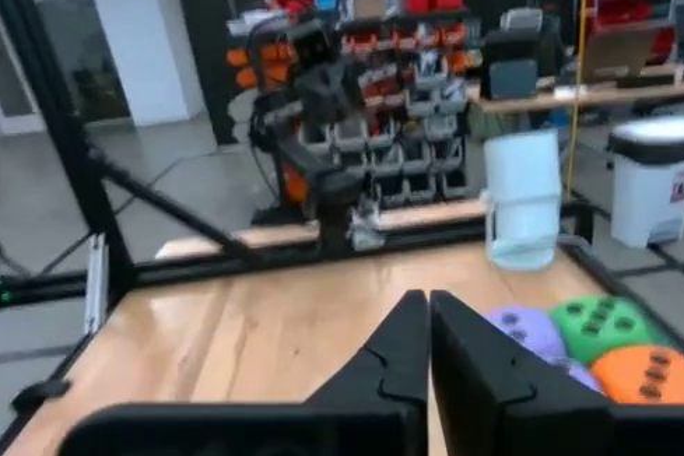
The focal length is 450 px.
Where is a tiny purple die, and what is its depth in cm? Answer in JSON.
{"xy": [526, 325], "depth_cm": 43.9}
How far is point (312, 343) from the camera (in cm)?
58.0
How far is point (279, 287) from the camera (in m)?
0.715
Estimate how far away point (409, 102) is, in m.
2.183
